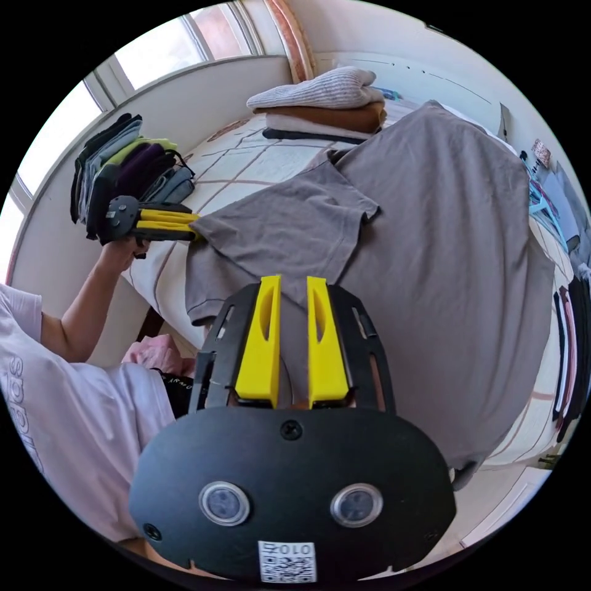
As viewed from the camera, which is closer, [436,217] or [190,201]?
[436,217]

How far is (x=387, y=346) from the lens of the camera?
166 mm

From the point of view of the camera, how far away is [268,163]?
34.0 centimetres

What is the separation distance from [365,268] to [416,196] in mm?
155

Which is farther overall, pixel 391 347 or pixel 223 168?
pixel 223 168

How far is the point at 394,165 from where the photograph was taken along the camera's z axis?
0.210 meters

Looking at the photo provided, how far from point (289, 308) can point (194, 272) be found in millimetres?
171

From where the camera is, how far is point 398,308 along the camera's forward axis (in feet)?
0.567

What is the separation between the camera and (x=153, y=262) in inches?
12.09

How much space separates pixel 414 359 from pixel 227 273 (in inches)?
10.24

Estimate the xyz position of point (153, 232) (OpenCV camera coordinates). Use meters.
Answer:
(-0.213, -0.105, 0.193)

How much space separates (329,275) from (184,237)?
229mm

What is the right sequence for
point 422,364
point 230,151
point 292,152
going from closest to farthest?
1. point 422,364
2. point 292,152
3. point 230,151

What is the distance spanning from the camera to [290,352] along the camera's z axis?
0.191 m

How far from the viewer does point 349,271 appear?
0.654ft

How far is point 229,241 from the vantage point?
0.252 m

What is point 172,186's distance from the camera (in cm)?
32.4

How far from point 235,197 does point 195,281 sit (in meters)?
0.193

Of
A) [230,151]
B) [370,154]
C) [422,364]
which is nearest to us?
[422,364]

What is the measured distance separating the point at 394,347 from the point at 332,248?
0.462 ft

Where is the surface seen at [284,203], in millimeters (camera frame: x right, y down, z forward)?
(-20, -165, 261)

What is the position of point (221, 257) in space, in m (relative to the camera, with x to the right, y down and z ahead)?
(-0.113, -0.069, 0.246)

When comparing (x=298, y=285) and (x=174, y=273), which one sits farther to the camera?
(x=174, y=273)
